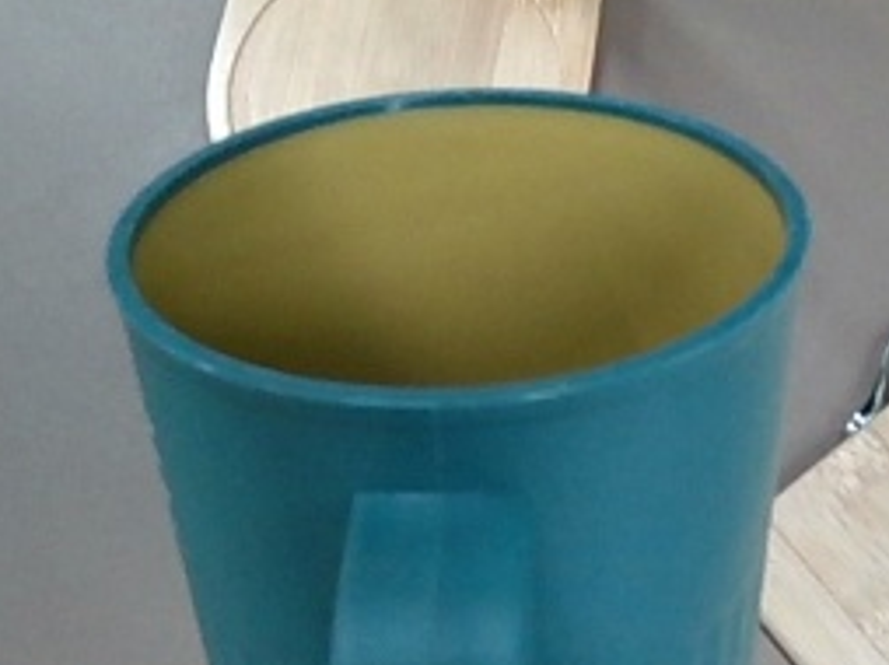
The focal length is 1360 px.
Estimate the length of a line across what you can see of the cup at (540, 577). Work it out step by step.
Actual span ≈ 6.7 cm
Opposite edges: (207, 662), (764, 521)
Apparent span = √((764 − 207)² + (662 − 521)²) = 575 px
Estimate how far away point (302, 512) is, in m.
0.13
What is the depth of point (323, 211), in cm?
18.9
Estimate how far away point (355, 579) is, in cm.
12.3
